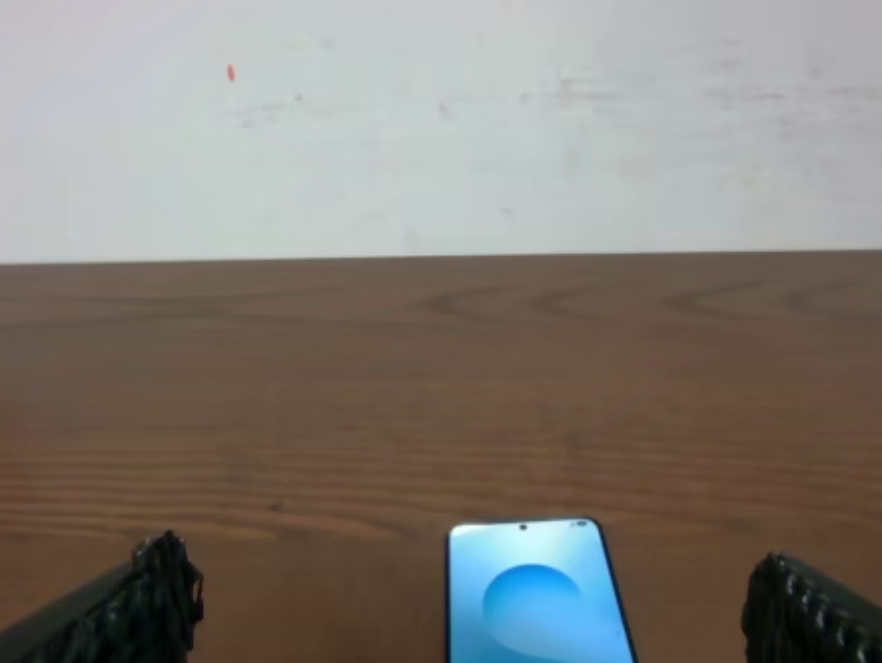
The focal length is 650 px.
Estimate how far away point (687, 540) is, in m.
0.316
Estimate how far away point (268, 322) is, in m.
0.516
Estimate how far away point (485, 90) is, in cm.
53.9
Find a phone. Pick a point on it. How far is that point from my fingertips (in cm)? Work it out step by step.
Where the fingertips would meet: at (463, 590), depth: about 9.5 cm
Phone: at (541, 662), depth: about 25.4 cm
Forward = object depth - fingertip depth = 25.4 - 9.5 = 15.9 cm
Right of the fingertips: about 2.9 cm
Down from the fingertips: about 8.5 cm
Distance = sqrt(forward^2 + right^2 + down^2) = sqrt(15.9^2 + 2.9^2 + 8.5^2) = 18.3 cm
